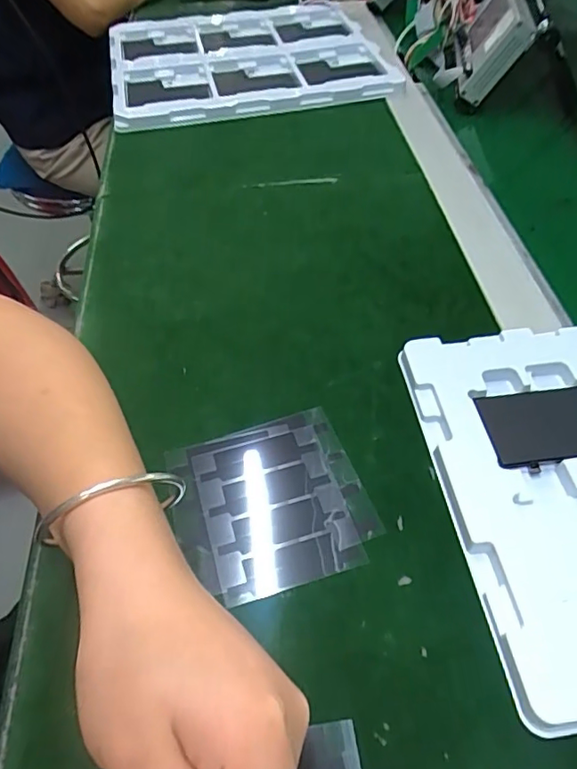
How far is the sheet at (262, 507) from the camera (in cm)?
30.5
